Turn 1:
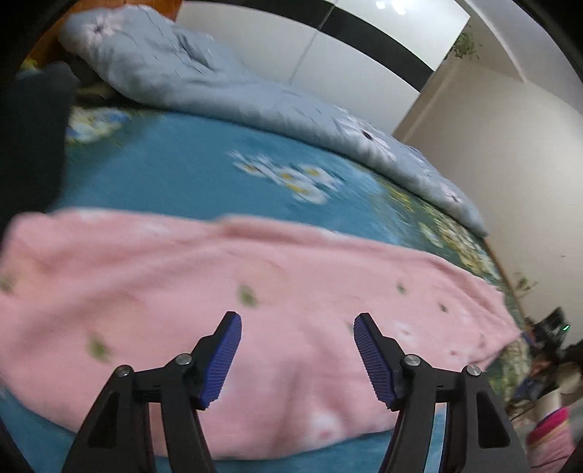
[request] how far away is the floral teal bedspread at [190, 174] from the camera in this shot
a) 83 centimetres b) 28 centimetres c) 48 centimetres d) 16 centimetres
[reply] b) 28 centimetres
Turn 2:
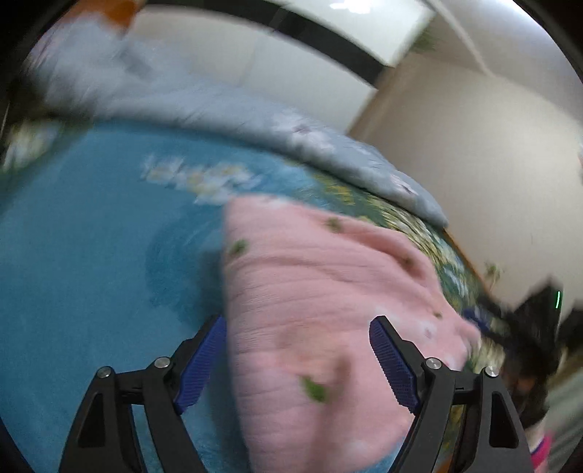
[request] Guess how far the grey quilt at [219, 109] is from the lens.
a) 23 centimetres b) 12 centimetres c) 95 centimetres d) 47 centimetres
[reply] d) 47 centimetres
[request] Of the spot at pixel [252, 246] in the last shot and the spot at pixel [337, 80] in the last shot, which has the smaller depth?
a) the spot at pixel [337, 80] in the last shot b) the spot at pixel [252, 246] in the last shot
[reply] b) the spot at pixel [252, 246] in the last shot
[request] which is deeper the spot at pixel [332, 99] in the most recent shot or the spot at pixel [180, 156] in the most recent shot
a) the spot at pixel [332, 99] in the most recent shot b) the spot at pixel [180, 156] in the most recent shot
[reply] a) the spot at pixel [332, 99] in the most recent shot
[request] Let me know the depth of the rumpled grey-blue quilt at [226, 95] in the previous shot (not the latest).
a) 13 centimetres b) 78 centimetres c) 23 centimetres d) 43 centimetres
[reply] d) 43 centimetres
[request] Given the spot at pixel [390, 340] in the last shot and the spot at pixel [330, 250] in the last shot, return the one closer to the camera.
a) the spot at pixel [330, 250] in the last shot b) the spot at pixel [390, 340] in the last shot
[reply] b) the spot at pixel [390, 340] in the last shot
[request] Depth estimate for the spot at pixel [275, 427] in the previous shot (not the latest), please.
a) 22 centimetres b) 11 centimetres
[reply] b) 11 centimetres
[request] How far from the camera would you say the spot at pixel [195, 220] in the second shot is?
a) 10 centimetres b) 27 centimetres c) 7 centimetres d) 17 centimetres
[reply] b) 27 centimetres
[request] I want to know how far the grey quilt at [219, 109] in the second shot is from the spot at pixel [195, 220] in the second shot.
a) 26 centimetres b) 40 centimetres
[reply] b) 40 centimetres
